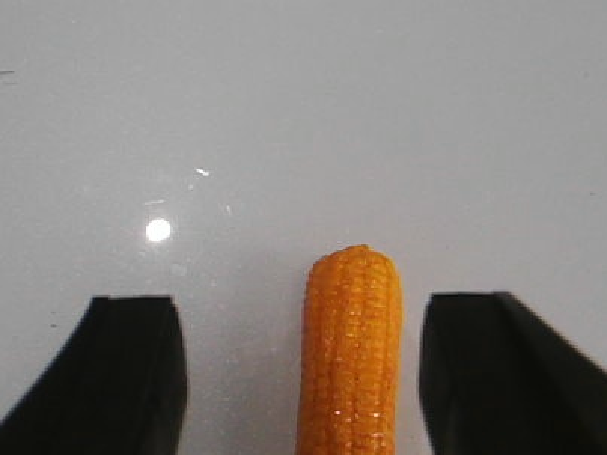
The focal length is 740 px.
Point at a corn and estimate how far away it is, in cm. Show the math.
Pixel: (354, 299)
Endpoints: (302, 385), (395, 390)
Span in pixels = sqrt((395 - 302)^2 + (390 - 385)^2) = 93 px
True span ≈ 3.8 cm
Depth = focal length * true span / span in pixels = 740 * 3.8 / 93 = 30.2 cm
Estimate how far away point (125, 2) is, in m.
0.496
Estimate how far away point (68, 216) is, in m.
0.397
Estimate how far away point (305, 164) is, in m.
0.414
